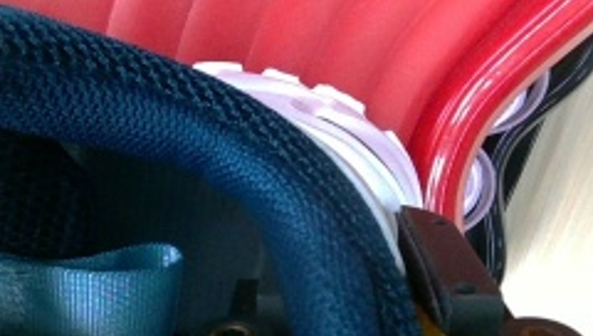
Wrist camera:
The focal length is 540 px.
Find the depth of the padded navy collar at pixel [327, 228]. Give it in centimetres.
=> 7.2 cm
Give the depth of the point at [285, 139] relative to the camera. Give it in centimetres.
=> 7.7 cm
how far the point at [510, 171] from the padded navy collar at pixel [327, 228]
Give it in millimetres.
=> 404 mm
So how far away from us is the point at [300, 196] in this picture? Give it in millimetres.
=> 74 mm
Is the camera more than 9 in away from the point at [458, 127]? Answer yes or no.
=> No
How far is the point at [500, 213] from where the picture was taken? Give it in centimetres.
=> 35.1 cm
